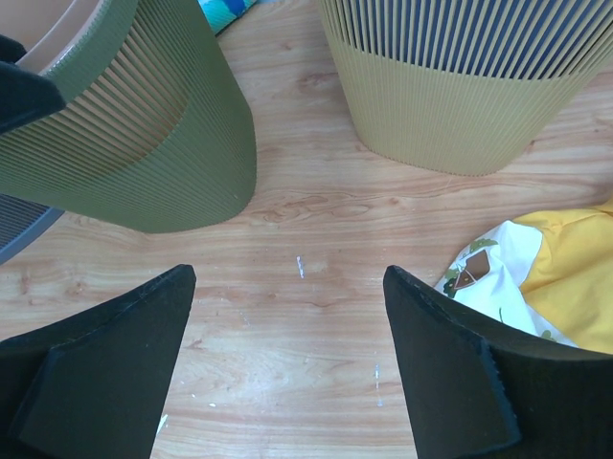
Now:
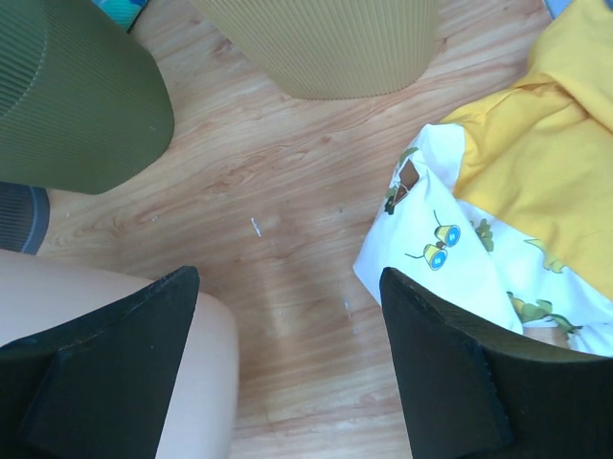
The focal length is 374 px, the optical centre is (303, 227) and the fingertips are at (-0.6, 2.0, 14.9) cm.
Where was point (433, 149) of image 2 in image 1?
[507, 246]
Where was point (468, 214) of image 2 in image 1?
[534, 322]
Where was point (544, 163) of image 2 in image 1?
out of view
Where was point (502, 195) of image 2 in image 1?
[574, 314]
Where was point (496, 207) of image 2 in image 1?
[565, 323]
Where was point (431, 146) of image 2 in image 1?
[506, 243]
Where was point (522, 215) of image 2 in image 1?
[598, 343]
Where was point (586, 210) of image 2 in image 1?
out of view
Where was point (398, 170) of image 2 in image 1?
[467, 256]
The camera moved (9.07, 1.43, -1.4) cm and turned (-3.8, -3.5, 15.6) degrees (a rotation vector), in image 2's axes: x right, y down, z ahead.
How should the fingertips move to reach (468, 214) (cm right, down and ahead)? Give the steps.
Same point in image 1: (534, 322)
Lens distortion: small
With the camera's turn undone = (534, 322) rotated by (3.8, 3.5, -15.6) degrees = (579, 229)
Parallax in x = 579 − 468 = 111 px
Pixels from centre = 579 − 303 = 276 px
Depth = (focal length × move right − pixels from centre × move ahead) ÷ parallax = (374 × 9.07 − 276 × (-1.4)) ÷ 111 = (3392.18 − (-386.4)) ÷ 111 = 3778.58 ÷ 111 = 34.0 cm
Right of the camera ≈ 15.2 cm
Down from the camera ≈ -1.1 cm
From the fingertips = (right, down, depth) − fingertips = (15.2, -1.1, 34.0) − (-0.6, 2.0, 14.9) = (15.8, -3.1, 19.1) cm
Would closing now pinch that exact spot? no
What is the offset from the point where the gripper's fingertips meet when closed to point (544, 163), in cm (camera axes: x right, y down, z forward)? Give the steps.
Same point in image 1: out of view, so can't triangulate
Depth ≈ 30.5 cm
Right of the camera ≈ 19.9 cm
Down from the camera ≈ -5.3 cm
From the fingertips = (right, down, depth) − fingertips = (19.9, -5.3, 30.5) − (-0.6, 2.0, 14.9) = (20.5, -7.3, 15.6) cm
Would closing now pinch that exact spot? no
